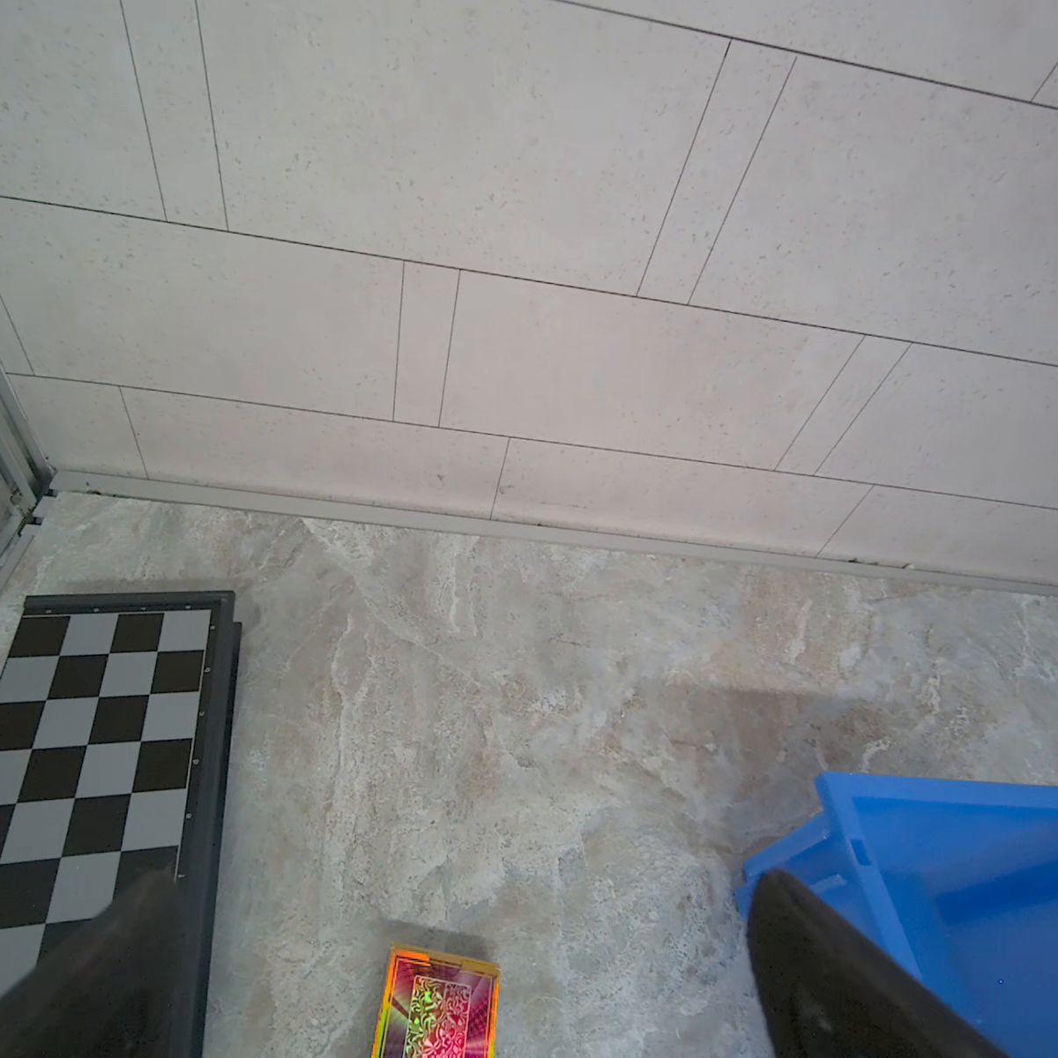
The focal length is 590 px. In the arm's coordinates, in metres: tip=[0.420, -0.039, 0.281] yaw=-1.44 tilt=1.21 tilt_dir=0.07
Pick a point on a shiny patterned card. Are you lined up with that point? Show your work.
Shiny patterned card: pixel (443, 989)
Spot straight below the gripper: (396, 1030)
Error right in the image ≈ 0.022 m
Error up in the image ≈ 0.015 m
Image right, in the arm's axes = (cos(yaw), sin(yaw)) = (cos(-1.44), sin(-1.44)) = (0.130, -0.991)
Image up, in the arm's axes = (-sin(yaw), cos(yaw)) = (0.991, 0.130)
Move = error right × image right + error up × image up = 0.022 × (0.130, -0.991) + 0.015 × (0.991, 0.130) = (0.018, -0.020) m
Goal = tip + move = (0.420, -0.039) + (0.018, -0.020) = (0.438, -0.059) m
Length of the move = √(0.018² + (-0.020)²) = 0.027 m
Lined up (within 0.02 m)? 0.027 ≥ 0.02, so no
